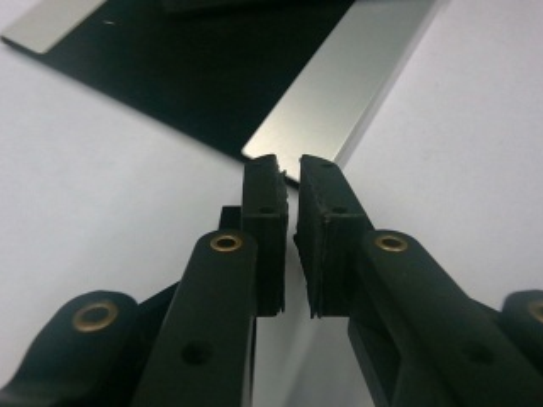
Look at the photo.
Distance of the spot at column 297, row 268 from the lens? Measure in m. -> 0.103 m from the camera.
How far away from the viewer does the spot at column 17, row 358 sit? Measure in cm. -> Close to 10.3 cm.
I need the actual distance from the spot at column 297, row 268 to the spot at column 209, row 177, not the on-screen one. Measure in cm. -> It's about 4.8 cm.
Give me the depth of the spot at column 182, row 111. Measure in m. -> The camera is 0.143 m from the spot at column 182, row 111.
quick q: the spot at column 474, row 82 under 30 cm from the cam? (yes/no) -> yes
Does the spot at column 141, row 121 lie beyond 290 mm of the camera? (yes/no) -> no
